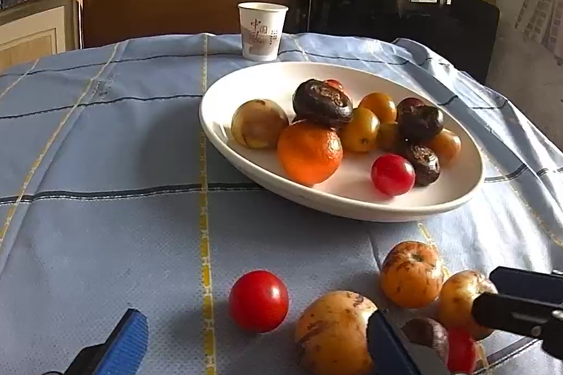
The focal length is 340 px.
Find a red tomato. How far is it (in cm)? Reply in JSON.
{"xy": [258, 300], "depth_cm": 15.4}
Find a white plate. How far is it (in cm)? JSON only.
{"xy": [468, 190], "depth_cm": 21.9}
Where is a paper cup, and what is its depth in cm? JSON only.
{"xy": [262, 31], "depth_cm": 41.9}
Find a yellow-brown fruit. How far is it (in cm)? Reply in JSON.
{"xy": [335, 336], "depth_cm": 13.6}
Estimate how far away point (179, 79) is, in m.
0.39
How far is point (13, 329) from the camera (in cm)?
15.2
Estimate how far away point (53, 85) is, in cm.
38.7
